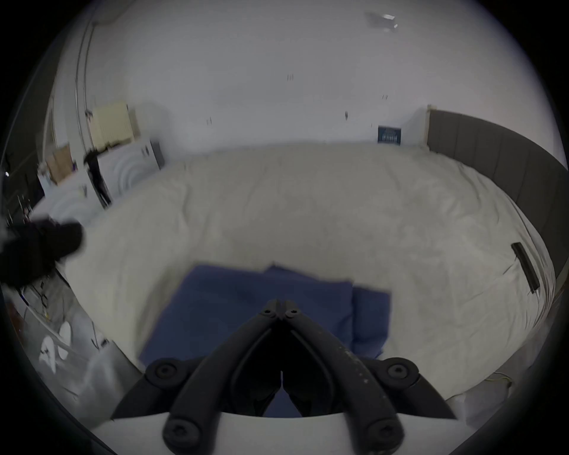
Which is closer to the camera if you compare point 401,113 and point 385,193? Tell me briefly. Weighing point 401,113 against point 385,193 for camera distance, the nearer is point 385,193.
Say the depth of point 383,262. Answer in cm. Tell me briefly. The z-distance from the camera to point 383,262 is 21.5 cm.
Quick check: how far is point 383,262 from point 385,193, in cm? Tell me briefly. Point 383,262 and point 385,193 sit about 21.6 cm from each other.
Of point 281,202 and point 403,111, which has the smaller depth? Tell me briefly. In the depth comparison of point 281,202 and point 403,111, the closer one is point 281,202.
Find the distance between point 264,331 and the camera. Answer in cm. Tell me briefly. Along the camera's viewing axis, point 264,331 is 7.2 cm out.
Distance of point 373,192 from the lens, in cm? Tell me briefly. Point 373,192 lies at roughly 36.2 cm from the camera.
